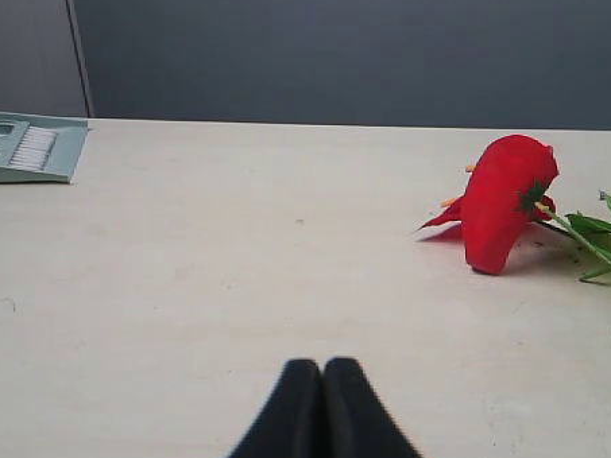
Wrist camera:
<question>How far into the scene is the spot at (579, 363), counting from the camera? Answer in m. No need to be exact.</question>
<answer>0.38 m</answer>
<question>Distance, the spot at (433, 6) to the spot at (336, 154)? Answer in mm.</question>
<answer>320 mm</answer>
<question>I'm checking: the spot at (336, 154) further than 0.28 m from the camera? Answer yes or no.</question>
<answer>Yes</answer>
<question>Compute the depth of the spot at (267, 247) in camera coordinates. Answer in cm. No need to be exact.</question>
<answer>48 cm</answer>
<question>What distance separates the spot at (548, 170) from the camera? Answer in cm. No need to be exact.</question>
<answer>41 cm</answer>
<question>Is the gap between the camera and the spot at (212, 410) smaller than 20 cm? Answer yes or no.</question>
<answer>No</answer>
